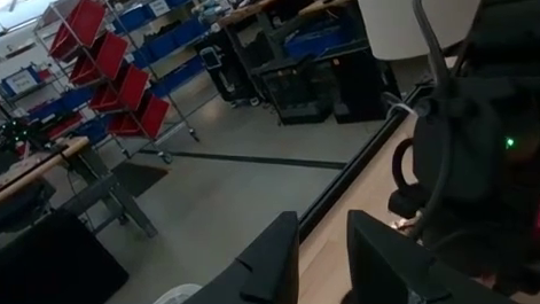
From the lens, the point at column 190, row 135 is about 442 centimetres away.
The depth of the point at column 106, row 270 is 231 centimetres.
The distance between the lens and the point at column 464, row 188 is 22 centimetres.
